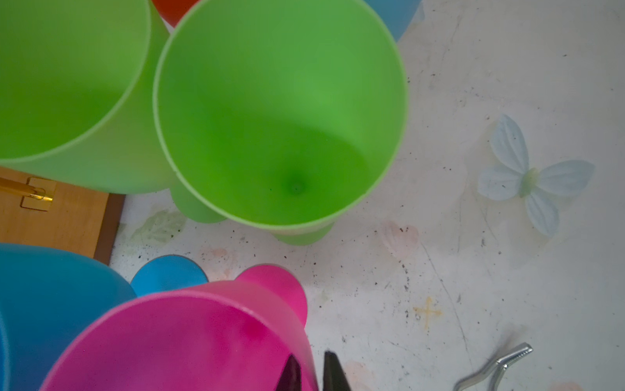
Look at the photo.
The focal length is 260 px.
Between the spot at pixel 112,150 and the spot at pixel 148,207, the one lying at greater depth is the spot at pixel 148,207.
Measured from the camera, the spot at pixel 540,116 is 0.273 m away.
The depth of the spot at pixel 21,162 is 0.081 m.
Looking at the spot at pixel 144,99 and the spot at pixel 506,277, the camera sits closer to the spot at pixel 144,99.
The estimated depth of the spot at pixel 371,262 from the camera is 0.239 m.
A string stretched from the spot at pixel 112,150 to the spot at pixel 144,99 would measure 0.020 m.
